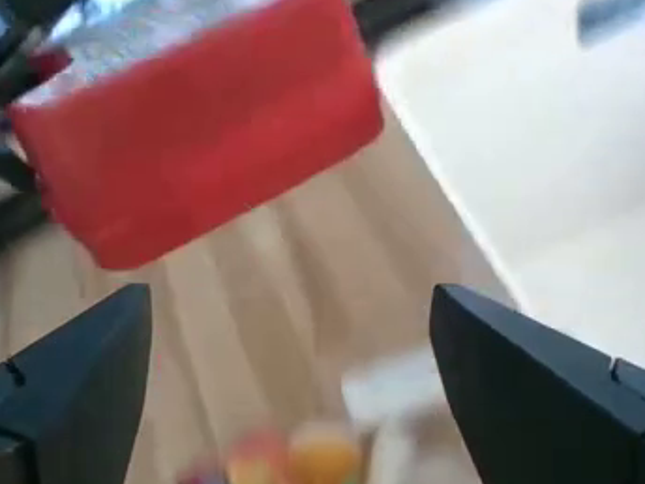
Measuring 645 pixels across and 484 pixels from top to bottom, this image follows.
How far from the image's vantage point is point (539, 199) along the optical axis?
0.40 m

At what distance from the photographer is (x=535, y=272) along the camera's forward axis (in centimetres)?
43.2

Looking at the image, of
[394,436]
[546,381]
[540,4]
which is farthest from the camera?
[394,436]

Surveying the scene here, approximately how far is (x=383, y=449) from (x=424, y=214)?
183 millimetres

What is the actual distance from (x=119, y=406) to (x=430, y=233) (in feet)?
1.36

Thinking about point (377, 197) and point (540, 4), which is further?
point (377, 197)

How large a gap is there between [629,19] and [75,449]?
333 mm

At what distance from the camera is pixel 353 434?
1.361ft

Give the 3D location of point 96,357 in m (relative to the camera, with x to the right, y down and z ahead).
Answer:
(-0.028, 0.014, 0.074)

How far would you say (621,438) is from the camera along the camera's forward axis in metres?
0.07

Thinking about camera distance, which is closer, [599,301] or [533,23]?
[533,23]

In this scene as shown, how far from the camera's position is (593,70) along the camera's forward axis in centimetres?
33.1

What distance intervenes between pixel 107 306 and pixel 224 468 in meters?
0.36

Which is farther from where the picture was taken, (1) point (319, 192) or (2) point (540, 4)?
(1) point (319, 192)

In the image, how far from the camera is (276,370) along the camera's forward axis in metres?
0.46

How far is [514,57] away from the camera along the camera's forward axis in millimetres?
310

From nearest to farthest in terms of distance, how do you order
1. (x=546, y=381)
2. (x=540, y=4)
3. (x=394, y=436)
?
(x=546, y=381) → (x=540, y=4) → (x=394, y=436)

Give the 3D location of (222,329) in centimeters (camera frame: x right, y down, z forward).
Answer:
(-8.2, 7.0, 49.0)

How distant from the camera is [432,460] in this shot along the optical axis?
1.286 feet

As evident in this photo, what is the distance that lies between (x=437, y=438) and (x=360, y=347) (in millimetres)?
81

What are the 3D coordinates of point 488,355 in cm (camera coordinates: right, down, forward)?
(2.3, 1.6, 9.1)

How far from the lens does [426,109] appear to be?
31.2cm
